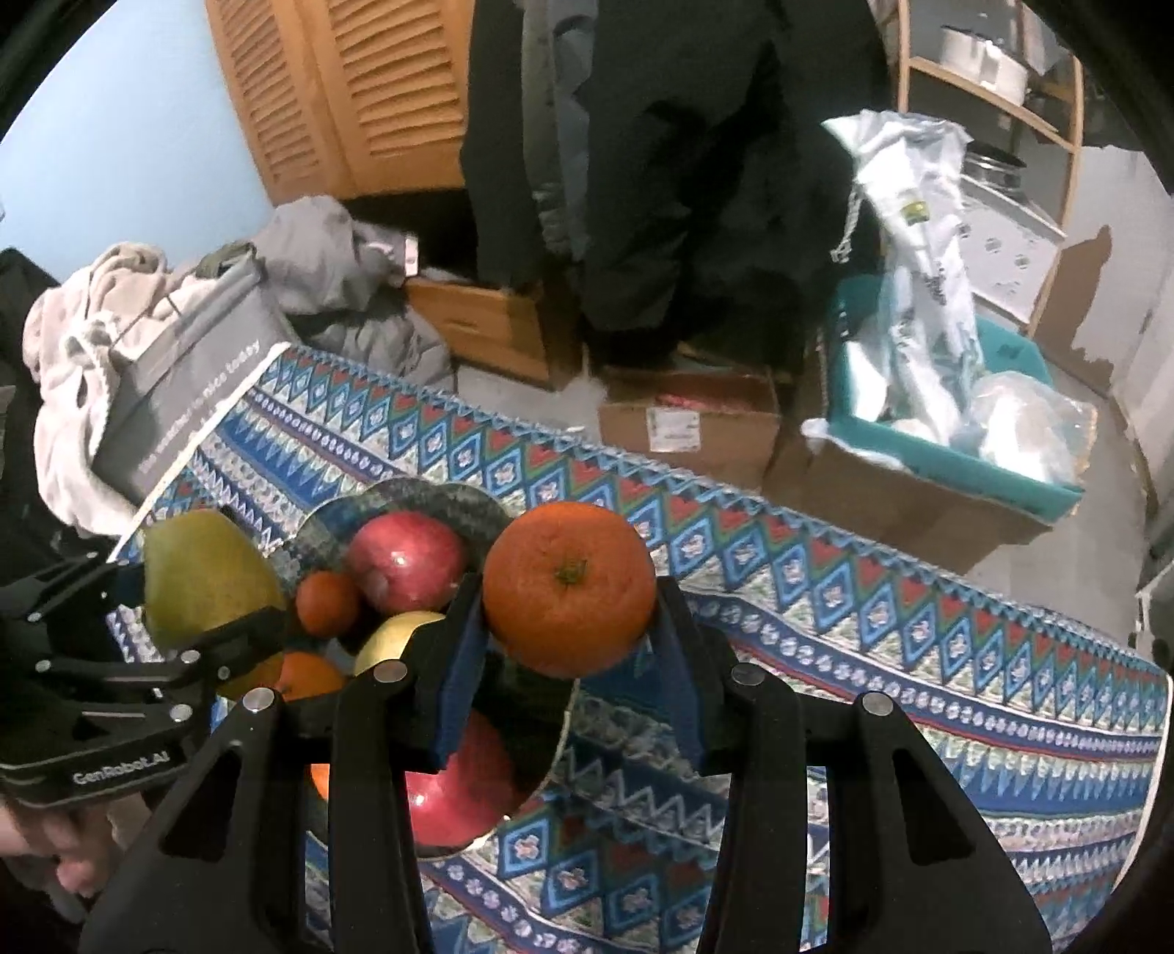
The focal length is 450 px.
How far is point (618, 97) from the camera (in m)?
0.300
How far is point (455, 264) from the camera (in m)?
0.850
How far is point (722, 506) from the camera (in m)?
0.283
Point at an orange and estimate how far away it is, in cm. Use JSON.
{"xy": [569, 588], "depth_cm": 9.7}
